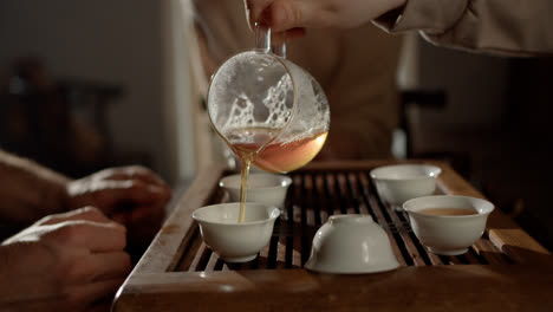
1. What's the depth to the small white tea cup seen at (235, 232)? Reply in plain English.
From where the picture was taken, the small white tea cup seen at (235, 232) is about 24.9 in away.
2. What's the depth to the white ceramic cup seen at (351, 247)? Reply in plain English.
From where the picture was taken, the white ceramic cup seen at (351, 247) is about 23.7 in away.
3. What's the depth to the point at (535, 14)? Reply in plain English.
From where the picture was taken, the point at (535, 14) is about 27.8 in away.
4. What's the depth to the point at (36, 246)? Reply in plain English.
From where the picture was taken, the point at (36, 246) is about 27.0 in away.
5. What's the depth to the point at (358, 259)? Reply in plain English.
From where the picture was taken, the point at (358, 259) is about 23.5 in away.
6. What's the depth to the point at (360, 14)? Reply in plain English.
From where the picture was taken, the point at (360, 14) is about 27.0 in away.
